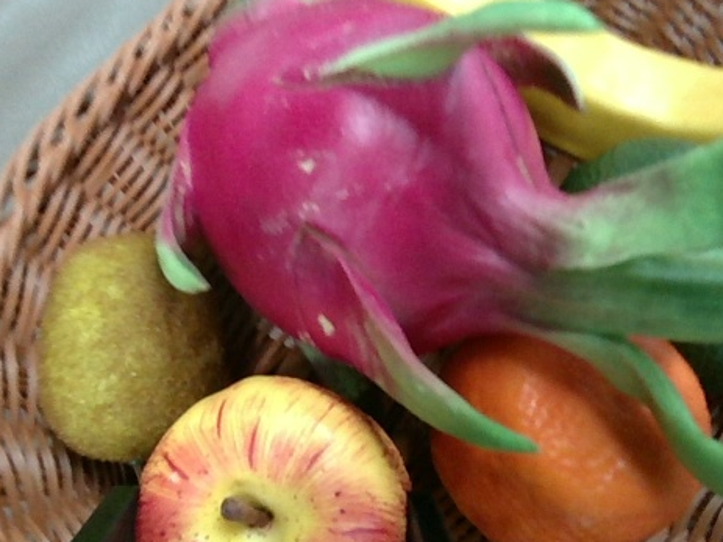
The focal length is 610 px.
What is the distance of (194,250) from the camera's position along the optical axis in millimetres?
167

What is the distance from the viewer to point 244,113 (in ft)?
0.485

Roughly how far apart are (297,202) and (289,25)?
0.052 m

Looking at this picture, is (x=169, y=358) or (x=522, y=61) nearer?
(x=169, y=358)

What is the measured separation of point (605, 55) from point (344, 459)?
175 millimetres

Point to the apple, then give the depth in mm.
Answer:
(272, 522), 131 mm

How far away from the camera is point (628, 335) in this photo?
0.136 meters

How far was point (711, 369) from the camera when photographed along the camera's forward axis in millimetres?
177

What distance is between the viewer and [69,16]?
0.267 meters

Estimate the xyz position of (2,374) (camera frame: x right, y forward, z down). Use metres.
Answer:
(-0.103, 0.163, 0.029)

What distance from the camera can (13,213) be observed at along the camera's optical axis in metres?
0.173

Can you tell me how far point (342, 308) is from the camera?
141 millimetres

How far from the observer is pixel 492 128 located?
145 millimetres

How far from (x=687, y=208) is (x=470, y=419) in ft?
0.188

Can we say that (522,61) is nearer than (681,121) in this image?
Yes

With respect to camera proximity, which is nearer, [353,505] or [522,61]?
[353,505]

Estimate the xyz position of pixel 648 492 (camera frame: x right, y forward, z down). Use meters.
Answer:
(0.068, 0.146, 0.053)
